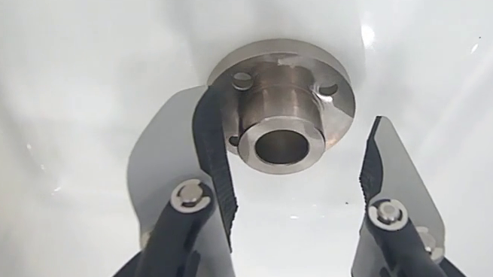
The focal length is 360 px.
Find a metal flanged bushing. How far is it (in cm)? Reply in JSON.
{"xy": [285, 95], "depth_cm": 12.4}
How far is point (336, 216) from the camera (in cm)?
20.4
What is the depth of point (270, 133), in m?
0.132
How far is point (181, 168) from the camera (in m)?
0.094
